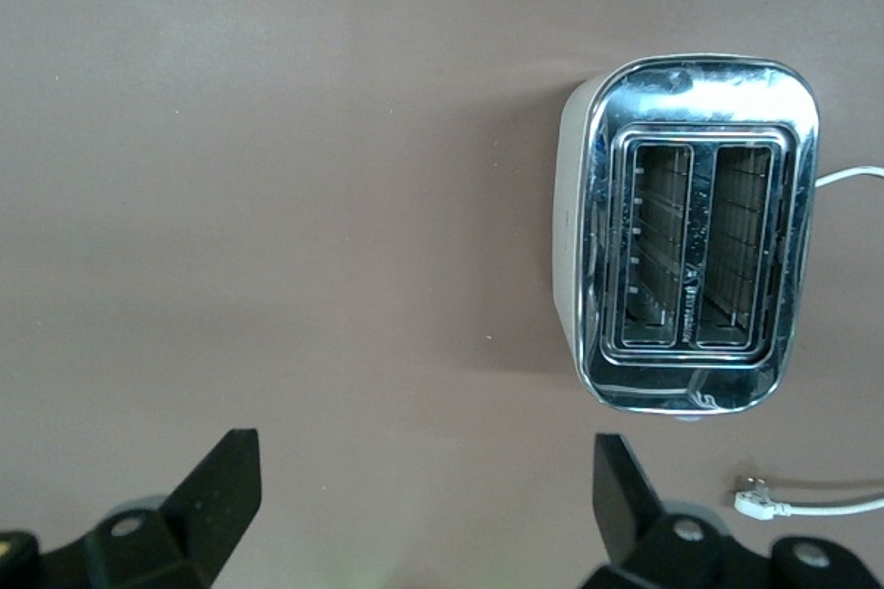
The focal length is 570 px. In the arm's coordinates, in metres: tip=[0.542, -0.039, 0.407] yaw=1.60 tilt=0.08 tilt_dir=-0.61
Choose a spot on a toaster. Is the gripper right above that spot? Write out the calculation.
Toaster: at (689, 152)
Going straight down, the gripper lands at: (474, 223)
Offset right in the image ≈ 0.146 m
Offset up in the image ≈ 0.075 m
Image right, in the arm's axes = (cos(yaw), sin(yaw)) = (cos(1.60), sin(1.60)) = (-0.029, 1.000)
Image up, in the arm's axes = (-sin(yaw), cos(yaw)) = (-1.000, -0.029)
Move = offset right × image right + offset up × image up = 0.146 × (-0.029, 1.000) + 0.075 × (-1.000, -0.029) = (-0.079, 0.144) m
Target = tip + move = (0.542, -0.039) + (-0.079, 0.144) = (0.463, 0.105) m
Distance to move = √((-0.079)² + 0.144²) = 0.164 m
Lined up (within 0.02 m)? 0.164 ≥ 0.02, so no
